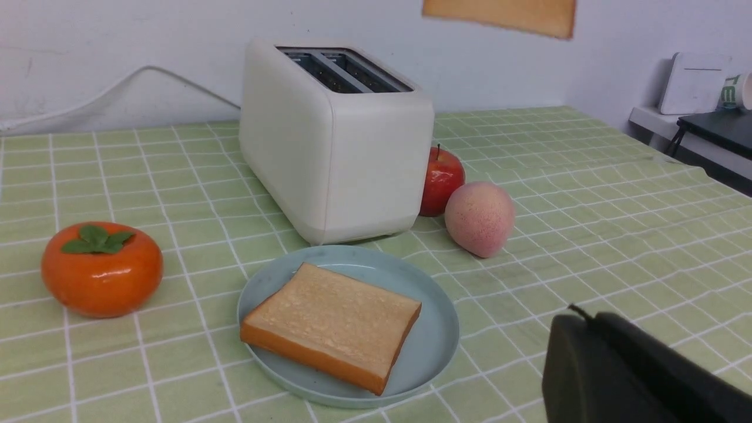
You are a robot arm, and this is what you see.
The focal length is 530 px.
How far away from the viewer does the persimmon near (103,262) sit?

38.8 cm.

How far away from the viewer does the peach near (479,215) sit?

54.9 cm.

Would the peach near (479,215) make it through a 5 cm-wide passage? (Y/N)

N.

